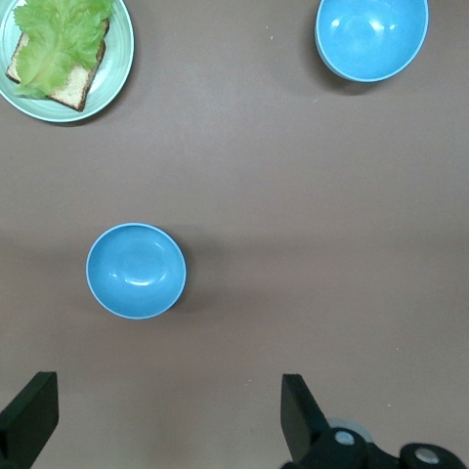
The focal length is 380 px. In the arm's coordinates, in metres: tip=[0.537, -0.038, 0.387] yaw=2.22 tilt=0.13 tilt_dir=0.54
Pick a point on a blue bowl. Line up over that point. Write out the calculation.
Blue bowl: pixel (136, 271)
Spot straight below the gripper: (192, 222)
Offset right in the picture: about -0.084 m
Offset up in the picture: about -0.071 m
Picture right, in the arm's axes = (cos(yaw), sin(yaw)) = (cos(2.22), sin(2.22)) = (-0.605, 0.797)
Picture up, in the arm's axes = (-sin(yaw), cos(yaw)) = (-0.797, -0.605)
Move = offset right * picture right + offset up * picture up = -0.084 * (-0.605, 0.797) + (-0.071) * (-0.797, -0.605) = (0.107, -0.024) m
Target = tip + move = (0.537, -0.038) + (0.107, -0.024) = (0.644, -0.062) m
Distance to move = sqrt(0.107^2 + (-0.024)^2) = 0.110 m
Lined up before moving (within 0.02 m)? 0.110 >= 0.02, so no
